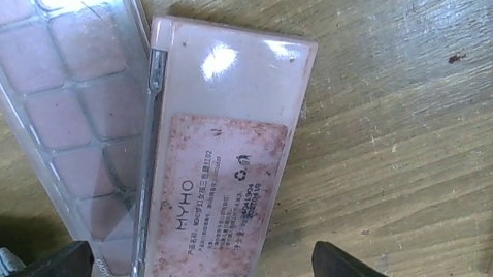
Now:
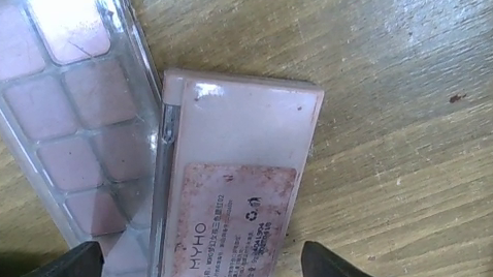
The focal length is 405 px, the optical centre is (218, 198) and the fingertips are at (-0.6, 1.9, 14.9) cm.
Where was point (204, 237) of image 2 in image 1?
[191, 196]
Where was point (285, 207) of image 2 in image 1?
[275, 167]
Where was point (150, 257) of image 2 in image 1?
[136, 219]
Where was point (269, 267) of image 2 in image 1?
[258, 232]
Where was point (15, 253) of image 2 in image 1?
[2, 217]
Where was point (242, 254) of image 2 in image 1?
[231, 217]
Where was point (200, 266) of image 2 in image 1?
[187, 227]
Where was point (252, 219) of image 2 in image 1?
[241, 179]
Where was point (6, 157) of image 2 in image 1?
out of view
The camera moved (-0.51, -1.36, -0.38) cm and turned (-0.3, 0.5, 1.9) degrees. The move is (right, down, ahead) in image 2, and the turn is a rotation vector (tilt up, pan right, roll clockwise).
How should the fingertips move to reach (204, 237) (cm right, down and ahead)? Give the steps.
Match in image 1: (191, 196)
Lens distortion: small
Corrected for the turn = (191, 196) rotated by (0.3, -0.5, -1.9) degrees = (187, 195)
Parallax in y = 195 − 237 = -42 px
Pixels from centre = 195 − 198 = -3 px
Depth = (focal length × move down − pixels from centre × move ahead) / parallax = (405 × (-1.36) − (-3) × (-0.38)) / (-42) = (-550.8 − 1.14) / (-42) = -551.94 / (-42) = 13.1 cm
Right of the camera = (x − centre x) × depth / focal length = (204 − 218) × 13.1 / 405 = -0.5 cm
Down from the camera = (y − centre y) × depth / focal length = (237 − 198) × 13.1 / 405 = 1.3 cm
From the fingertips = (right, down, depth) − fingertips = (-0.5, 1.3, 13.1) − (-0.6, 1.9, 14.9) = (0.1, -0.6, -1.8) cm
Between the fingers? maybe
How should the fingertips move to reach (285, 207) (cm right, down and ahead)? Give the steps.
Match in image 1: (275, 167)
Lens distortion: small
Corrected for the turn = (275, 167) rotated by (0.3, -0.5, -1.9) degrees = (270, 163)
Parallax in y = 163 − 207 = -44 px
Pixels from centre = 163 − 198 = -35 px
Depth = (focal length × move down − pixels from centre × move ahead) / parallax = (405 × (-1.36) − (-35) × (-0.38)) / (-44) = (-550.8 − 13.3) / (-44) = -564.1 / (-44) = 12.8 cm
Right of the camera = (x − centre x) × depth / focal length = (285 − 218) × 12.8 / 405 = 2.1 cm
Down from the camera = (y − centre y) × depth / focal length = (207 − 198) × 12.8 / 405 = 0.3 cm
From the fingertips = (right, down, depth) − fingertips = (2.1, 0.3, 12.8) − (-0.6, 1.9, 14.9) = (2.7, -1.6, -2.1) cm
Between the fingers? no
